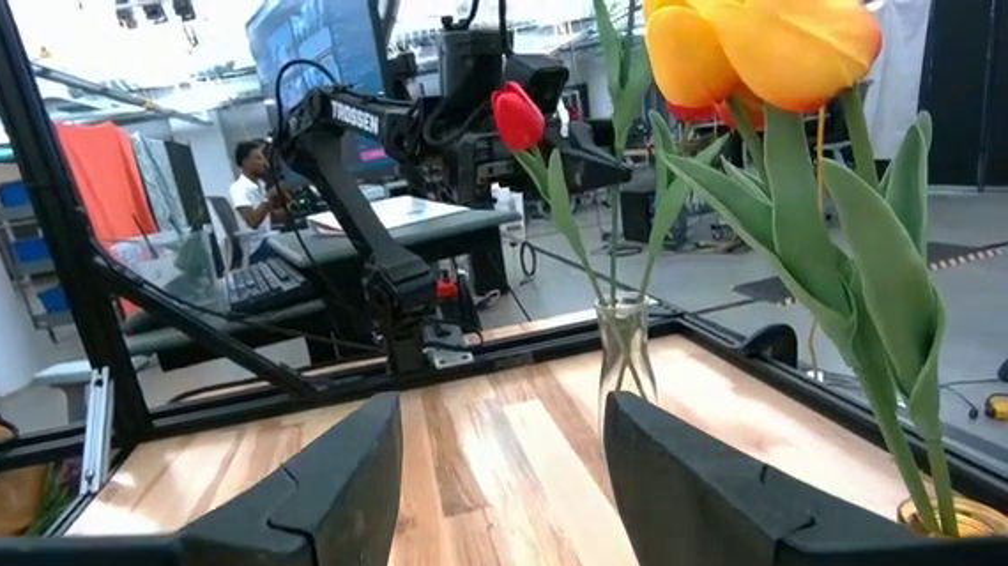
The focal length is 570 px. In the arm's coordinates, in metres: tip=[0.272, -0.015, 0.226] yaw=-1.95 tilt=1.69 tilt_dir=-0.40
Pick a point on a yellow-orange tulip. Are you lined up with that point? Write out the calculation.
Yellow-orange tulip: at (789, 46)
Spot straight below the gripper: below the image
Error right in the image ≈ 0.096 m
Error up in the image ≈ 0.068 m
Image right, in the arm's axes = (cos(yaw), sin(yaw)) = (cos(-1.95), sin(-1.95)) = (-0.370, -0.929)
Image up, in the arm's axes = (-sin(yaw), cos(yaw)) = (0.929, -0.370)
Move = error right × image right + error up × image up = 0.096 × (-0.370, -0.929) + 0.068 × (0.929, -0.370) = (0.028, -0.114) m
Goal = tip + move = (0.272, -0.015) + (0.028, -0.114) = (0.300, -0.129) m
Distance to move = √(0.028² + (-0.114)²) = 0.117 m
Lined up (within 0.02 m)? 0.117 ≥ 0.02, so no
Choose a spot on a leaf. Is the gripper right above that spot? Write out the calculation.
Leaf: at (899, 294)
Spot straight below the gripper: below the image
Error right in the image ≈ 0.131 m
Error up in the image ≈ 0.074 m
Image right, in the arm's axes = (cos(yaw), sin(yaw)) = (cos(-1.95), sin(-1.95)) = (-0.370, -0.929)
Image up, in the arm's axes = (-sin(yaw), cos(yaw)) = (0.929, -0.370)
Move = error right × image right + error up × image up = 0.131 × (-0.370, -0.929) + 0.074 × (0.929, -0.370) = (0.020, -0.149) m
Goal = tip + move = (0.272, -0.015) + (0.020, -0.149) = (0.292, -0.164) m
Distance to move = √(0.020² + (-0.149)²) = 0.150 m
Lined up (within 0.02 m)? 0.150 ≥ 0.02, so no
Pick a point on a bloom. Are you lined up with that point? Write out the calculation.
Bloom: at (519, 117)
Spot straight below the gripper: below the image
Error right in the image ≈ 0.055 m
Error up in the image ≈ 0.354 m
Image right, in the arm's axes = (cos(yaw), sin(yaw)) = (cos(-1.95), sin(-1.95)) = (-0.370, -0.929)
Image up, in the arm's axes = (-sin(yaw), cos(yaw)) = (0.929, -0.370)
Move = error right × image right + error up × image up = 0.055 × (-0.370, -0.929) + 0.354 × (0.929, -0.370) = (0.309, -0.182) m
Goal = tip + move = (0.272, -0.015) + (0.309, -0.182) = (0.581, -0.197) m
Distance to move = √(0.309² + (-0.182)²) = 0.359 m
Lined up (within 0.02 m)? 0.359 ≥ 0.02, so no
